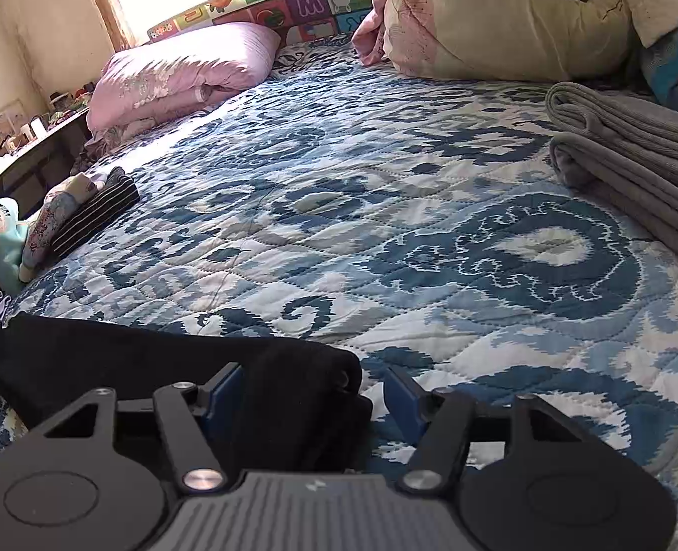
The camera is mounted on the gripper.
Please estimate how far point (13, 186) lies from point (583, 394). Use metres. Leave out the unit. 2.326
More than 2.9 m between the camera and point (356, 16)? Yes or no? no
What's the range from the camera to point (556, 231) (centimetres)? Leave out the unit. 25.9
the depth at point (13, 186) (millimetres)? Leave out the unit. 1405
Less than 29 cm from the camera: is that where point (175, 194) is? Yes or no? no
